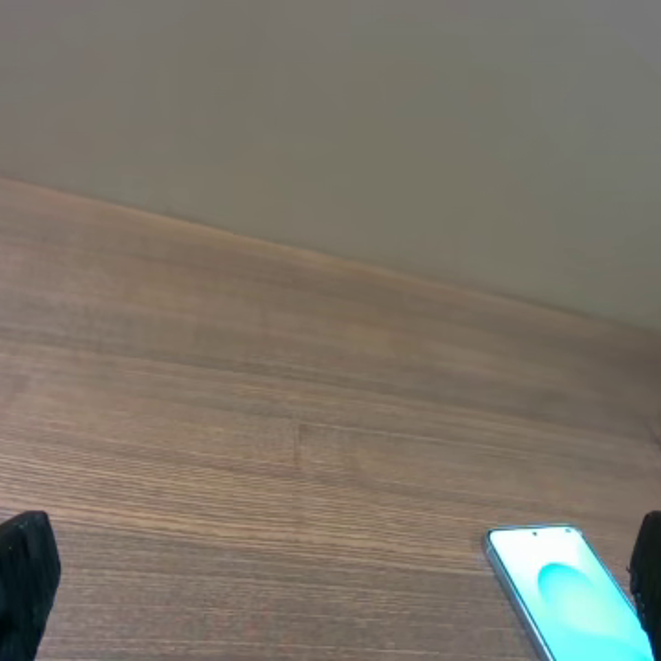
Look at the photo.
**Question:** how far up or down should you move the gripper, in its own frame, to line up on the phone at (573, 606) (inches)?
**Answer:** down 7.7

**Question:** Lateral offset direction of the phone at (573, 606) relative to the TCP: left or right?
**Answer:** right

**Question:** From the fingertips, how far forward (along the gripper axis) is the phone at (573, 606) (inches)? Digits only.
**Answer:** 5.8

